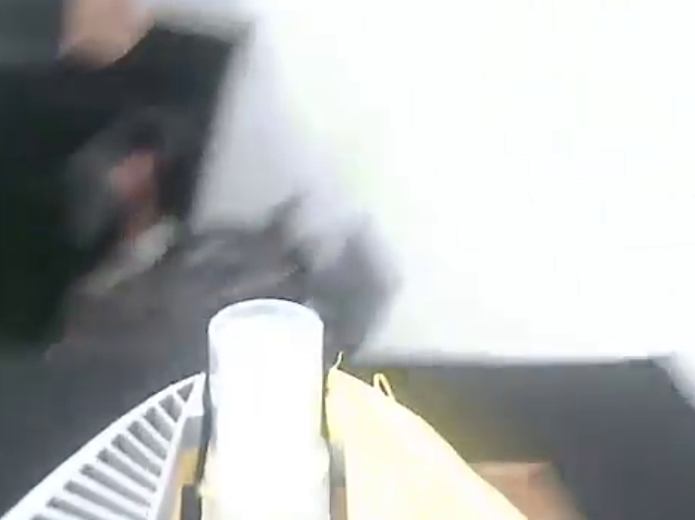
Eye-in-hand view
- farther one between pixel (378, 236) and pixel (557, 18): pixel (378, 236)
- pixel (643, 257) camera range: 89.2 centimeters
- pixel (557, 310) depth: 101.0 centimeters
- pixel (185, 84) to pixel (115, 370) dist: 98.3 centimeters
